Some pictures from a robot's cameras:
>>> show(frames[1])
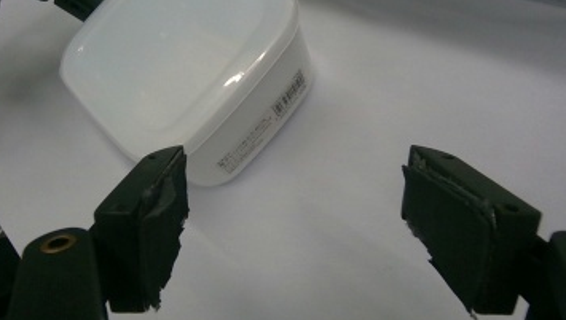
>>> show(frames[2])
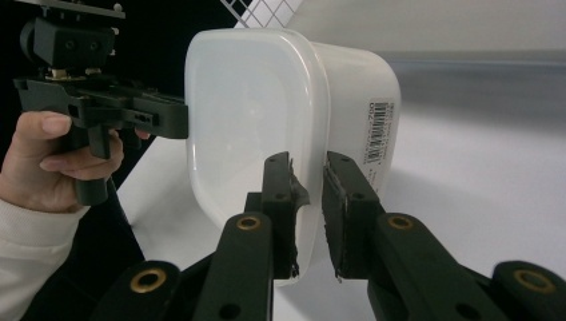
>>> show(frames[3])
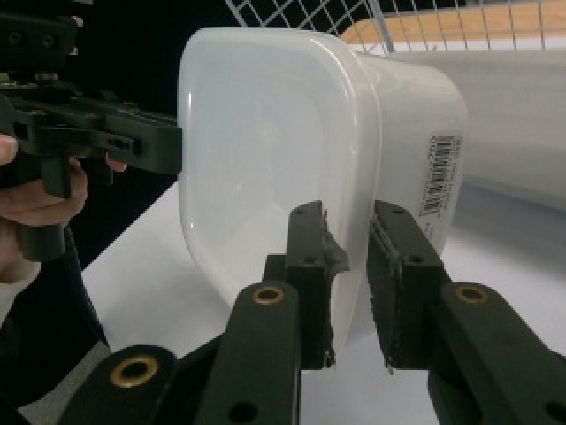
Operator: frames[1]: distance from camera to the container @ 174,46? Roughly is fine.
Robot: About 7 inches.
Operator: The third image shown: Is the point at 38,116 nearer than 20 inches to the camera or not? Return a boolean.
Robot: true
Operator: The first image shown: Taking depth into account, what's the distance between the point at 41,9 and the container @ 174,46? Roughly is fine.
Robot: approx 11 inches
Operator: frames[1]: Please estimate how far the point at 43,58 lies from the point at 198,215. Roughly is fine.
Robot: roughly 10 inches
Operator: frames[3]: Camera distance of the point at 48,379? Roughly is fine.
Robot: It's 50 inches away.
